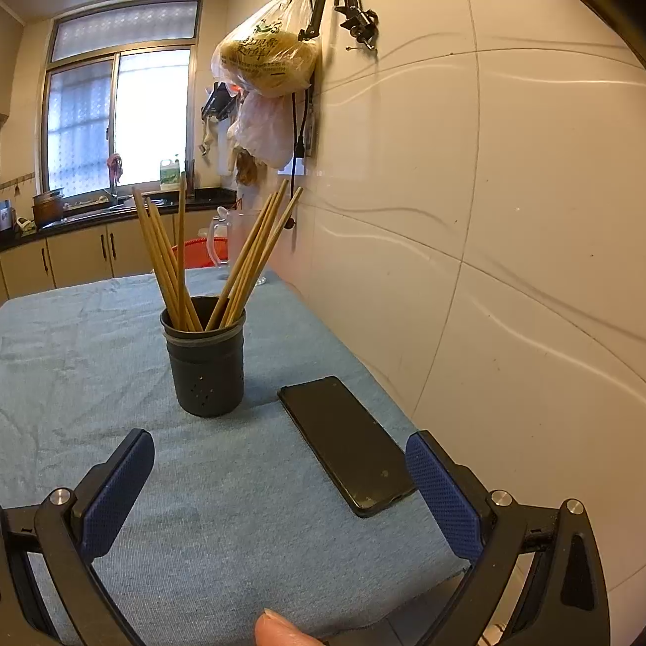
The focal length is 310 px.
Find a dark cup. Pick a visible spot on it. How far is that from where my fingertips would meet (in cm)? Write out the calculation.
Where the fingertips would meet: at (281, 427), depth ≈ 12.9 cm
Dark cup: at (206, 362), depth ≈ 26.6 cm
Forward = object depth − fingertip depth = 26.6 − 12.9 = 13.7 cm
Right of the fingertips ≈ -6.5 cm
Down from the fingertips ≈ -2.0 cm
Distance = √(forward² + right² + down²) = √(13.7² + (-6.5)² + (-2.0)²) = 15.3 cm
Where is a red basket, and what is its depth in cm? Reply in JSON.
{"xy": [198, 259], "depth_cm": 109.1}
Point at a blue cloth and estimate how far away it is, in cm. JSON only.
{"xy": [239, 523], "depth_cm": 20.2}
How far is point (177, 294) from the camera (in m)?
0.281
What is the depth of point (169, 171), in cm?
175.6
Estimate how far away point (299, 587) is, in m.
0.158
